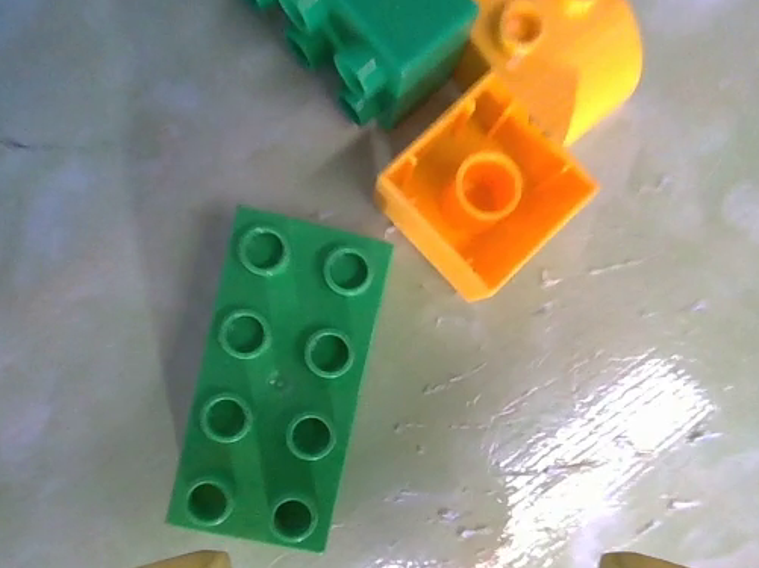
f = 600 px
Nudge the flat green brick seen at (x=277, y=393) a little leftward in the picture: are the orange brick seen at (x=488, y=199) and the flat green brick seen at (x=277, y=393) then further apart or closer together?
further apart
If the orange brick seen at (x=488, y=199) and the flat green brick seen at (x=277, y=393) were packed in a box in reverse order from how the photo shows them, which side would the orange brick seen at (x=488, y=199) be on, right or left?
left
